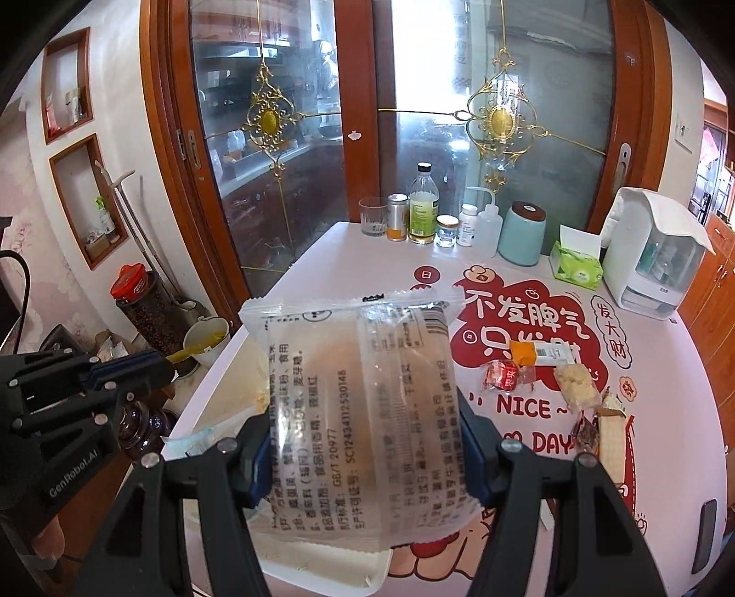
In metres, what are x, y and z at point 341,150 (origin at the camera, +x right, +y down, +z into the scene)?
(-0.075, -0.456, 0.680)

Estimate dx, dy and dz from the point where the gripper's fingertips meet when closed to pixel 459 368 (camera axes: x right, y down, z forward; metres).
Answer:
(0.139, 0.045, 0.282)

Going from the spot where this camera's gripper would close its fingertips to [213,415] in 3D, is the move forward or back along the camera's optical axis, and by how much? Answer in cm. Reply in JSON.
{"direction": "forward", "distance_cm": 16.1}

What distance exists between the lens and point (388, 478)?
78 mm

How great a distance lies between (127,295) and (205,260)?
0.397 metres

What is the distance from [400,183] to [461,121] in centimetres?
23.8

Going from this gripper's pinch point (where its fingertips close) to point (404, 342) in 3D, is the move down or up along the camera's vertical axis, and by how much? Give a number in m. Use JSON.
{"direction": "up", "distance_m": 0.027}

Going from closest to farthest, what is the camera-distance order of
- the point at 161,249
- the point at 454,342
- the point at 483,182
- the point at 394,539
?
the point at 394,539
the point at 454,342
the point at 483,182
the point at 161,249

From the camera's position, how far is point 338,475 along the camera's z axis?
0.253ft

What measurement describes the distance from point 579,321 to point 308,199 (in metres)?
0.814

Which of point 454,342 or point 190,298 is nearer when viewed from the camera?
point 454,342

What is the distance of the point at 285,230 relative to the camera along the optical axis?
3.069 ft

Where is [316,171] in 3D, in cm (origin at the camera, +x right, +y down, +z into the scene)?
(-15.4, -42.8, 74.3)

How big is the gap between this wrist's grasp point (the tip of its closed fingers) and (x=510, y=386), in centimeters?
31.4

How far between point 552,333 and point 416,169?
19.93 inches

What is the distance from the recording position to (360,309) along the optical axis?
0.105 m

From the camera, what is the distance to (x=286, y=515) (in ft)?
0.236

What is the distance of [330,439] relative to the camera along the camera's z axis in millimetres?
81

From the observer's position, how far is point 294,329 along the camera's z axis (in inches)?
3.91

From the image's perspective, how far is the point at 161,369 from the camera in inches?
4.79

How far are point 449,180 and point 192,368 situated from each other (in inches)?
56.64

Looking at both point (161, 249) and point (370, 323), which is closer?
point (370, 323)

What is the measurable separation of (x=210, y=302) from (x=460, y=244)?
3.931 feet

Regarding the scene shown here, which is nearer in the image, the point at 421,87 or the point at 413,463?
the point at 413,463

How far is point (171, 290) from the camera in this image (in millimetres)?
1215

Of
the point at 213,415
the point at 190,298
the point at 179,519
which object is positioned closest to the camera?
the point at 179,519

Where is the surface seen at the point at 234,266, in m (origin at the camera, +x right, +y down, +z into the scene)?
(-0.591, -0.220, 1.124)
